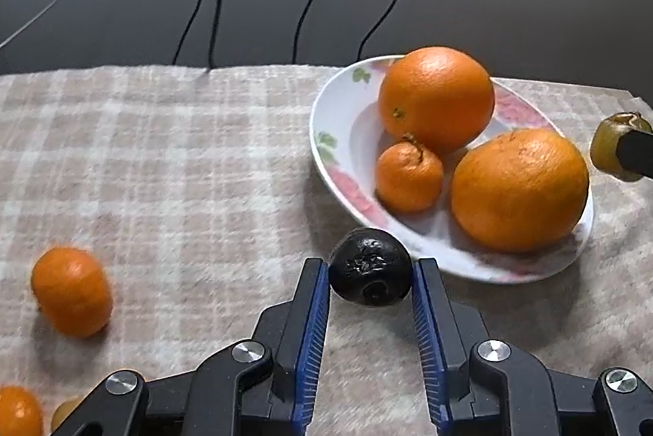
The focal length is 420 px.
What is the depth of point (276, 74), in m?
0.305
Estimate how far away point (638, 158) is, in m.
0.158
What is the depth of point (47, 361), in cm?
12.7
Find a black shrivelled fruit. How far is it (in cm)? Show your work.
Position in the image: (369, 266)
Endpoints: (371, 228), (371, 306)
Apparent span = 306 - 228 = 78 px
Real span ~ 2.3 cm
Depth = focal length * real span / apparent span = 420 * 2.3 / 78 = 12.4 cm
